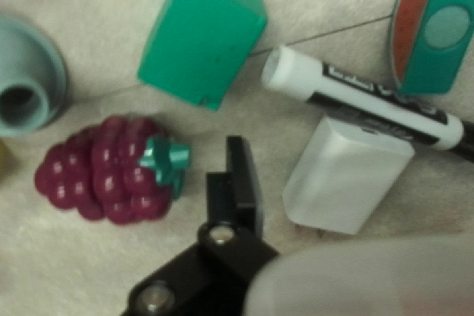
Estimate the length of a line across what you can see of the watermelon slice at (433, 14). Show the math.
Actual size ≈ 2.9 cm
Opposite edges: (397, 1), (473, 30)
Apparent size = sqrt((473 - 397)^2 + (30 - 1)^2) = 81 px
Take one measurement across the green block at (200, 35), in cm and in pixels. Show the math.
Actual size ≈ 3.3 cm
Opposite edges: (158, 15), (246, 57)
Apparent size = sqrt((246 - 158)^2 + (57 - 15)^2) = 98 px
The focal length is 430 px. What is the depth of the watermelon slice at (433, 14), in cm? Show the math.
Depth = focal length * actual size / apparent size = 430 * 2.9 / 81 = 15.4 cm
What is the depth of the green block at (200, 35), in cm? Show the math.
Depth = focal length * actual size / apparent size = 430 * 3.3 / 98 = 14.5 cm
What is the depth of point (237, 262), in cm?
10.2
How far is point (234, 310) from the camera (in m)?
0.113
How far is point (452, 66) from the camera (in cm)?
16.0
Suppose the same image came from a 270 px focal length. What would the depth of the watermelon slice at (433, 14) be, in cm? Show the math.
Depth = focal length * actual size / apparent size = 270 * 2.9 / 81 = 9.7 cm
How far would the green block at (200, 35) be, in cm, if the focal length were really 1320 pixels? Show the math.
Depth = focal length * actual size / apparent size = 1320 * 3.3 / 98 = 44.4 cm
